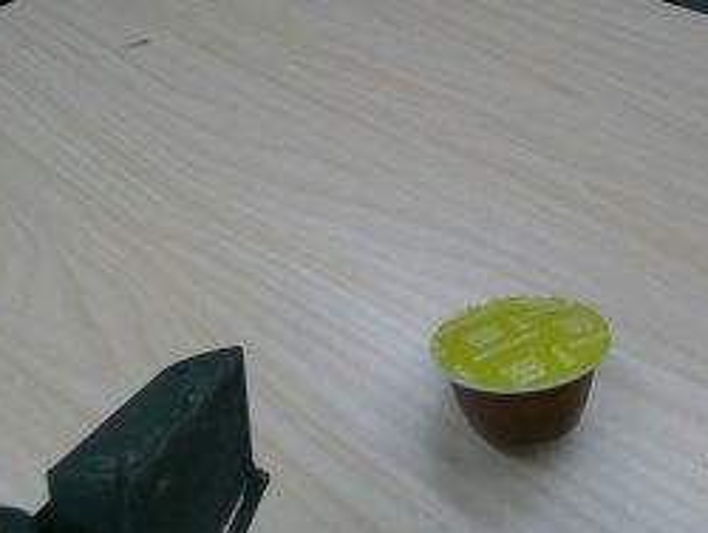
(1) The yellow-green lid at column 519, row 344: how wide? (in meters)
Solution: 0.05 m
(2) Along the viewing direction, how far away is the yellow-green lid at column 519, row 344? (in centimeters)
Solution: 18 cm
